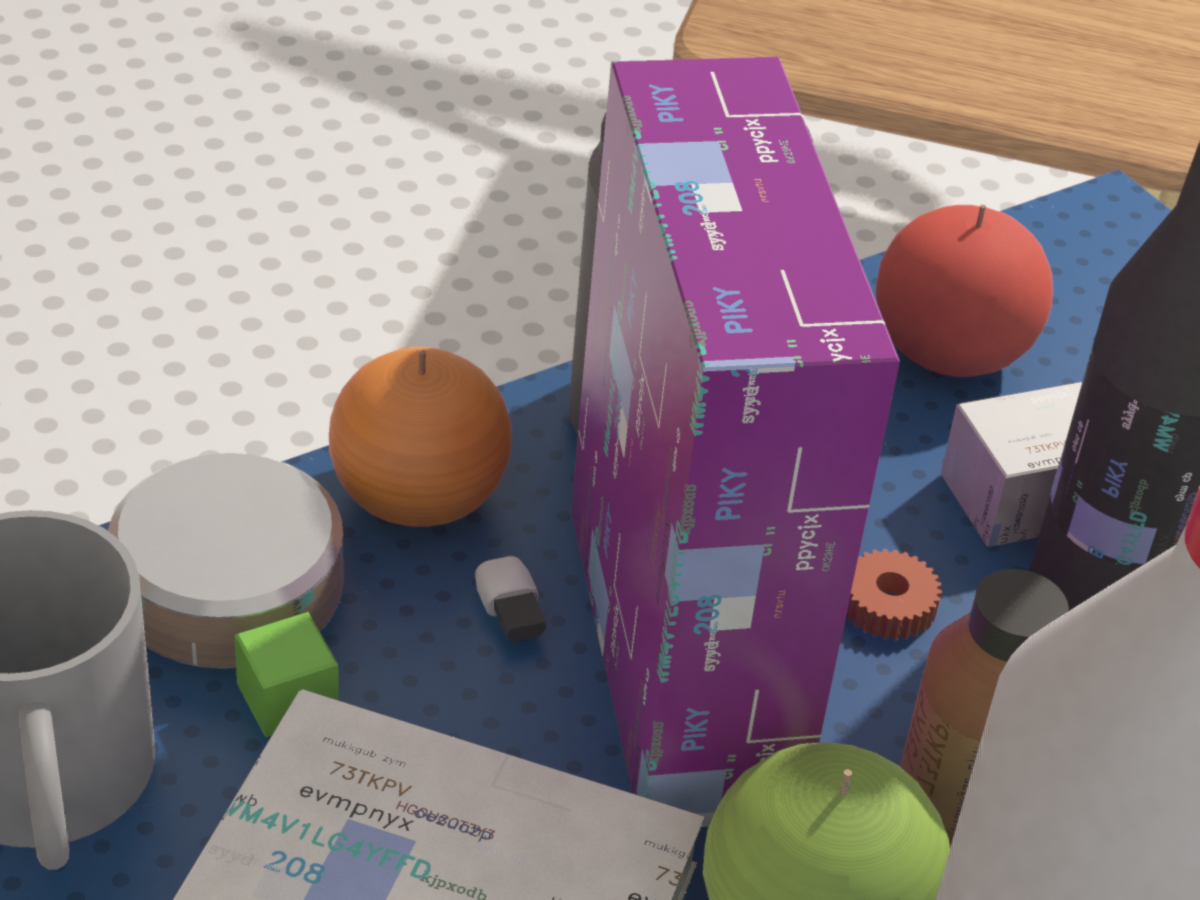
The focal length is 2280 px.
Depth-wise, which is further back, the plug at (511, 597) or the surface at (655, 395)? plug at (511, 597)
camera to the surface at (708, 102) distance pls
In meters, please. Just the number. 0.742
farther from camera: the cube at (283, 667) or the box at (722, 423)? cube
Please compute the straight-line distance between the cube at (283, 667) and the can at (229, 552). In meters, please. Just the number. 0.054
Let me know the depth of the surface at (376, 841). In meters, please. Just the number. 0.740
Check: the can at (229, 552) nearer than 2 m to camera? yes
Is the camera closer to the surface at (471, 626) than to the surface at (952, 194)? yes
In this picture, how far from the camera is the surface at (876, 542)? In meters, please. Just the number. 0.898
